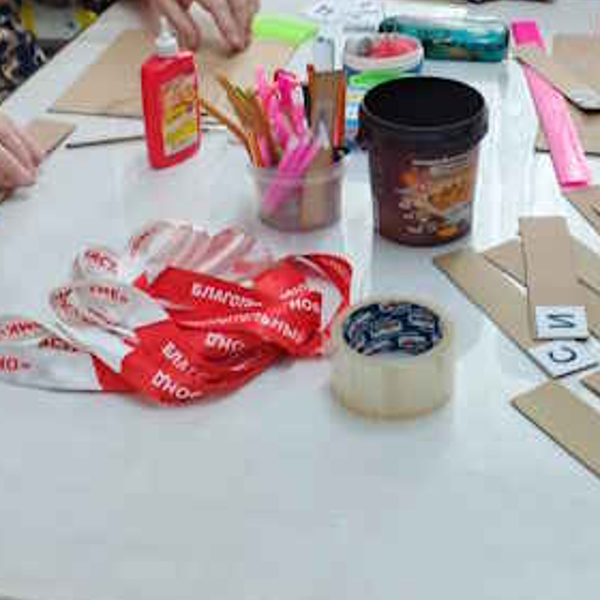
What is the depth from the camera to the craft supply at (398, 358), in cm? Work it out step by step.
Opposite edges: (329, 359), (453, 359)
Actual span parallel to the image plane ≈ 9.4 cm
Span in the image = 453 - 329 = 124 px
Focal length ≈ 1340 px
Distance = focal length * actual span / span in the image = 1340 * 9.4 / 124 = 101.6 cm
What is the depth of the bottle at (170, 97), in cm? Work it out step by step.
Opposite edges: (162, 24), (174, 167)
Actual span parallel to the image plane ≈ 14.1 cm
Span in the image = sqrt((174 - 162)^2 + (167 - 24)^2) = 144 px
Distance = focal length * actual span / span in the image = 1340 * 14.1 / 144 = 131.2 cm
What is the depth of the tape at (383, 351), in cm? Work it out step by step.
Opposite edges: (329, 358), (453, 358)
Actual span parallel to the image plane ≈ 9.4 cm
Span in the image = 453 - 329 = 124 px
Distance = focal length * actual span / span in the image = 1340 * 9.4 / 124 = 101.6 cm
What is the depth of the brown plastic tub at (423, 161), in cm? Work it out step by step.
Opposite edges: (423, 73), (423, 248)
Actual span parallel to the image plane ≈ 15.7 cm
Span in the image = 248 - 73 = 175 px
Distance = focal length * actual span / span in the image = 1340 * 15.7 / 175 = 120.2 cm
